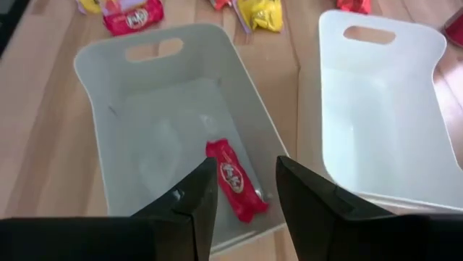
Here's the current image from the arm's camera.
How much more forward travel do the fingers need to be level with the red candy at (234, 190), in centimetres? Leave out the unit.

9

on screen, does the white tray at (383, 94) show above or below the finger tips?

above

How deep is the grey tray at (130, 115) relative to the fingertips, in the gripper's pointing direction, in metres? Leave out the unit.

0.15

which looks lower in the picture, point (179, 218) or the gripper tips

point (179, 218)

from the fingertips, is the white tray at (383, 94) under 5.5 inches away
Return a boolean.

false

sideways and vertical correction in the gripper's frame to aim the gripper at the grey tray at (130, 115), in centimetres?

left by 12 and down by 2

